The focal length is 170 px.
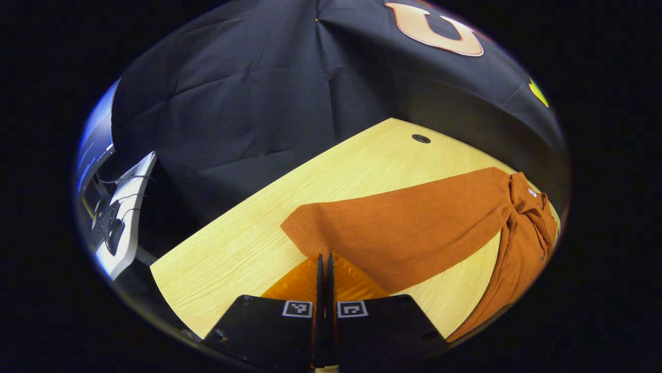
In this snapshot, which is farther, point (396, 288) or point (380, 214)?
point (380, 214)

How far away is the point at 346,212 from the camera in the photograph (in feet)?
0.628

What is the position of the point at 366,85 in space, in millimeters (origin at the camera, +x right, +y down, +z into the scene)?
(128, -412, 453)

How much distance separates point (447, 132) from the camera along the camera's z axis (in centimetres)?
40.2

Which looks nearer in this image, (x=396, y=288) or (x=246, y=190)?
(x=396, y=288)

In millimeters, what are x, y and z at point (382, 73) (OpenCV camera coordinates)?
(171, -428, 384)

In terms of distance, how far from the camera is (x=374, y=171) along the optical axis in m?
0.252

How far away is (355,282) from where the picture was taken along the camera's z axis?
0.095 metres

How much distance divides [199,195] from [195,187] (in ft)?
0.150

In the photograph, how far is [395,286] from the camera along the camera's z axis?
0.120m

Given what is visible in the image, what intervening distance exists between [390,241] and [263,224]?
14.4 cm

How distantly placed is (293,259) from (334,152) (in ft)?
0.737

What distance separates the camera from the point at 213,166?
0.499 meters

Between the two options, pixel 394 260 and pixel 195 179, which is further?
pixel 195 179

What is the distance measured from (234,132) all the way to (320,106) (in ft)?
1.037

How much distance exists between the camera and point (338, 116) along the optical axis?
56.0cm

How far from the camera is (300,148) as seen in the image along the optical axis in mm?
592
